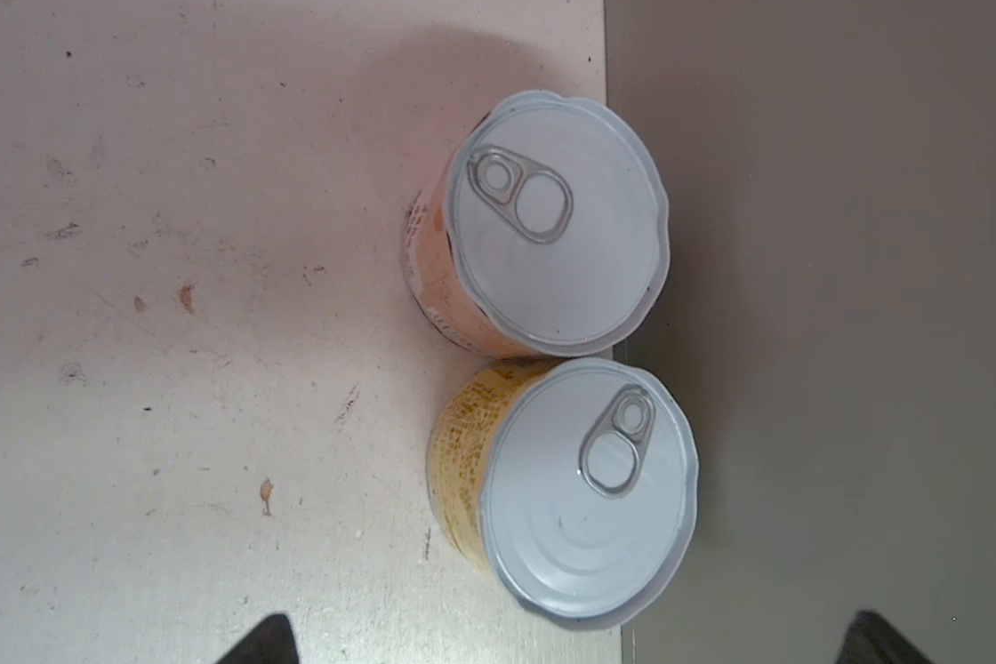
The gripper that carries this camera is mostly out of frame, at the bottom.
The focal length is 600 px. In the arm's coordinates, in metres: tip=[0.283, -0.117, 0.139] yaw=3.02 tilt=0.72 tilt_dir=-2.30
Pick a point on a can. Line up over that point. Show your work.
Can: pixel (538, 251)
Going straight down, the gripper lands at: (391, 509)
Gap right in the image ≈ 0.028 m
Gap up in the image ≈ 0.077 m
Image right, in the arm's axes = (cos(yaw), sin(yaw)) = (cos(3.02), sin(3.02)) = (-0.993, 0.121)
Image up, in the arm's axes = (-sin(yaw), cos(yaw)) = (-0.121, -0.993)
Move = gap right × image right + gap up × image up = 0.028 × (-0.993, 0.121) + 0.077 × (-0.121, -0.993) = (-0.037, -0.073) m
New position = tip + move = (0.283, -0.117) + (-0.037, -0.073) = (0.246, -0.190) m
Distance to move = √((-0.037)² + (-0.073)²) = 0.082 m
Lined up before the move (within 0.02 m)? 0.082 ≥ 0.02, so no
